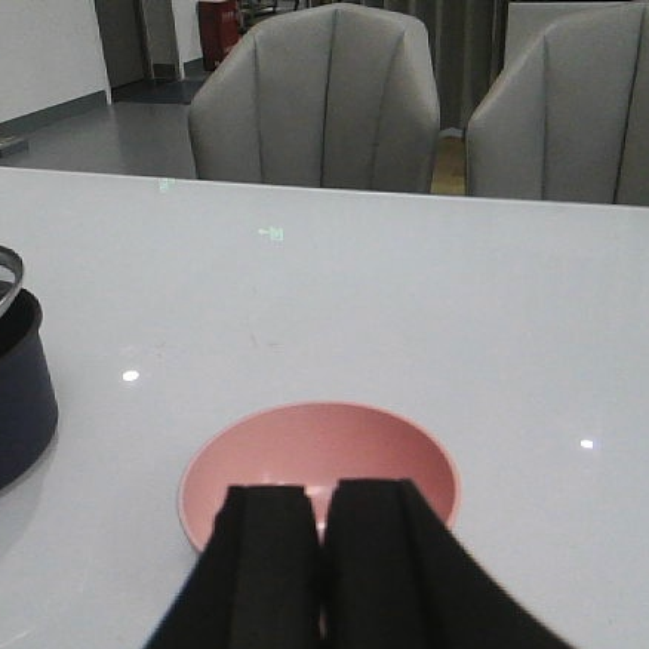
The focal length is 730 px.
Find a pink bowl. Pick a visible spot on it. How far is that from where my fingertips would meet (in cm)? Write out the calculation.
Where the fingertips would meet: pixel (322, 539), depth ≈ 11.7 cm
Pink bowl: pixel (310, 445), depth ≈ 41.0 cm
Ahead = object depth − fingertip depth = 41.0 − 11.7 = 29.3 cm
Right of the fingertips ≈ 0.1 cm
Down from the fingertips ≈ 2.8 cm
Distance = √(ahead² + right² + down²) = √(29.3² + 0.1² + 2.8²) = 29.4 cm
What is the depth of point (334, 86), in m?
1.361
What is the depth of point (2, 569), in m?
0.386
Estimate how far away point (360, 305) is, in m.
0.640
